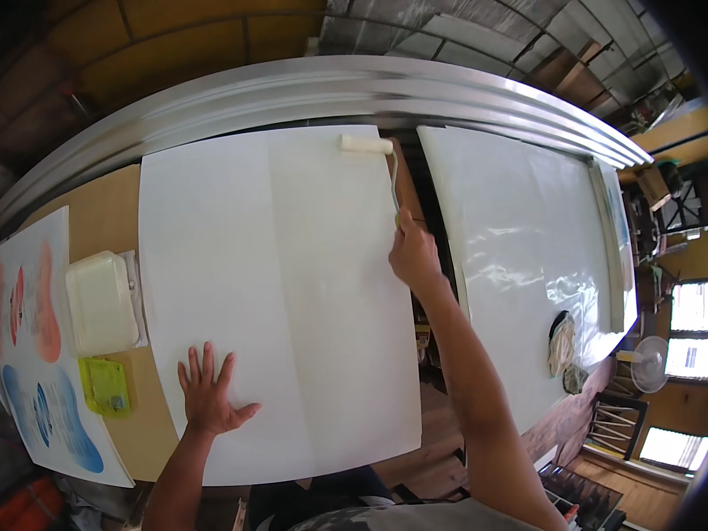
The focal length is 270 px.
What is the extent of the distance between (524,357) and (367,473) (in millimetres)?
491

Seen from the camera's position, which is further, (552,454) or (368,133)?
(552,454)

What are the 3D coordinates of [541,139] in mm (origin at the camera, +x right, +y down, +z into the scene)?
(603, -406, 640)

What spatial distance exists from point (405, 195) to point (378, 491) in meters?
0.720

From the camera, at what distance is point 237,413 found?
1.341 feet

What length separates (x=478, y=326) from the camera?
1.701 ft

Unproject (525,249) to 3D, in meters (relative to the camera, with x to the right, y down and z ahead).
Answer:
(0.430, -0.045, 0.580)

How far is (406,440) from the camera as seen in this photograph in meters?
0.497

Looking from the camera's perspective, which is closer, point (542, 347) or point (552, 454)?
point (542, 347)

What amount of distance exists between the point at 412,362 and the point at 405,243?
0.832 feet

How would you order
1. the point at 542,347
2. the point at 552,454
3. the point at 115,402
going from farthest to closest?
the point at 552,454, the point at 542,347, the point at 115,402

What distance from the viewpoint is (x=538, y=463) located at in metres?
1.571

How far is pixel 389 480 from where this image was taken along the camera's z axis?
1182 mm

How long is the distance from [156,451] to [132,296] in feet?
1.107

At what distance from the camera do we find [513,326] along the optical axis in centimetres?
54.9

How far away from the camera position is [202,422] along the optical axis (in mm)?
368

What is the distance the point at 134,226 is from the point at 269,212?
0.906 ft

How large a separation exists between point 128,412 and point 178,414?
0.131 meters

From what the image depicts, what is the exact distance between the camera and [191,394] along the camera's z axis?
0.387 m

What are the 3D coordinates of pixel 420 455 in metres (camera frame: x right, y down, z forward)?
(0.398, 1.055, 1.213)

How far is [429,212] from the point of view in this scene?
26.84 inches

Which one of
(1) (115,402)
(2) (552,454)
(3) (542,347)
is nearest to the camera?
(1) (115,402)
